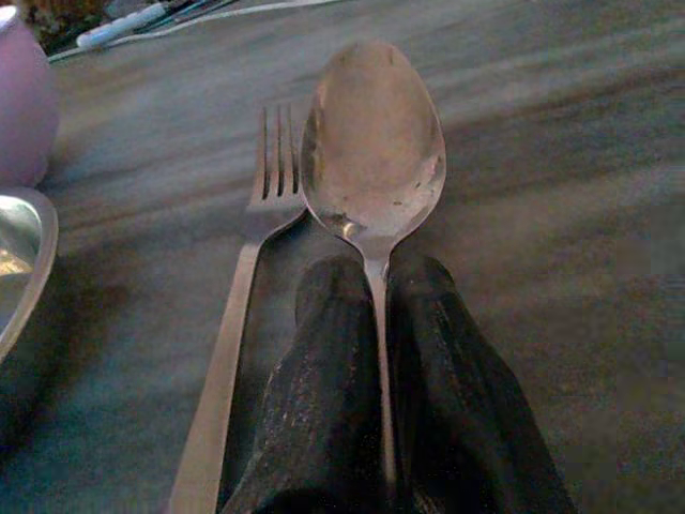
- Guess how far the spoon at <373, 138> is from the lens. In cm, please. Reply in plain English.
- 12.1 centimetres.
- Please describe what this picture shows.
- A metal spoon lies between two dark gripper fingers, with a metal fork beside it on a greyish surface and part of a shiny metal vessel and a pinkish-purple object at the left edge.
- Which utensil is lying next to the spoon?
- A fork is lying next to the spoon.
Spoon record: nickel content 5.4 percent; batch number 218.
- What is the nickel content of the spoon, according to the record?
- The nickel content of the spoon is 5.4 percent.
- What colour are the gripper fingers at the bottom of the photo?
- The gripper fingers are black.
